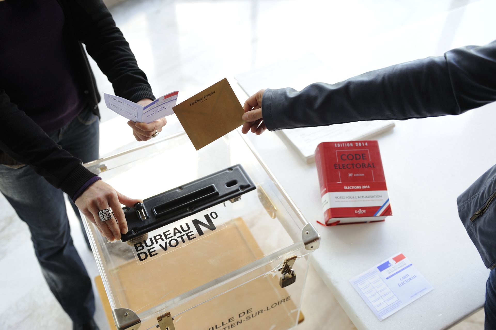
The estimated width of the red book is 12.5 cm.
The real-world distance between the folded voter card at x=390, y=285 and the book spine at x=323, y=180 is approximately 23.1 cm.
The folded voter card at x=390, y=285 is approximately 9.2 cm in width.
